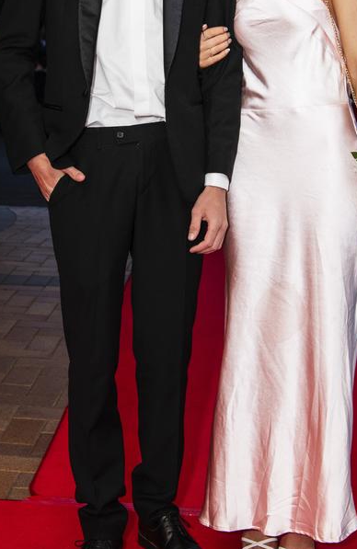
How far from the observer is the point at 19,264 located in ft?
21.8

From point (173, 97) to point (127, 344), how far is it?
2.43m

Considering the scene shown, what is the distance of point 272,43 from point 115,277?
0.80 metres

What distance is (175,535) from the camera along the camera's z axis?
2.90 meters

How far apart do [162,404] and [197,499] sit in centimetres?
59

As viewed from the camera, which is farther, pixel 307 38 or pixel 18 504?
pixel 18 504

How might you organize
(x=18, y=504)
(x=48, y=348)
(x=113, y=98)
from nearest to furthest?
1. (x=113, y=98)
2. (x=18, y=504)
3. (x=48, y=348)

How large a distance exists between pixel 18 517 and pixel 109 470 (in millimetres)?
495

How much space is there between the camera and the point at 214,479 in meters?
3.01

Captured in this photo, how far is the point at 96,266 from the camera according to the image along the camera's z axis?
273 cm

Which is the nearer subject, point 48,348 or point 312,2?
point 312,2

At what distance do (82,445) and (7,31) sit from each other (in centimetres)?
119

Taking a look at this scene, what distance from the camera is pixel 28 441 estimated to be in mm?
3841

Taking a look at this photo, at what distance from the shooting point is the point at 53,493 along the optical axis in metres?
3.38

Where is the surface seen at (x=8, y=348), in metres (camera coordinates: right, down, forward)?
(-0.85, 0.37, 4.95)

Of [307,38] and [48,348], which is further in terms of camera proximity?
[48,348]

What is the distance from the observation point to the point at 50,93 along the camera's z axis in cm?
263

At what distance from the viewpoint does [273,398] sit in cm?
295

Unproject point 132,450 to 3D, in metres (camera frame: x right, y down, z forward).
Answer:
(-0.17, 0.65, 3.68)

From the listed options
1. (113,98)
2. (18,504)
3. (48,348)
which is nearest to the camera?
(113,98)

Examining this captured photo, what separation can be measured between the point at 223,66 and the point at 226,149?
0.23 m

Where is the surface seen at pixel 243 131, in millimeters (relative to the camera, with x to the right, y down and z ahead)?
(191, -422, 2859)

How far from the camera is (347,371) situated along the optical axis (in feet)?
9.57
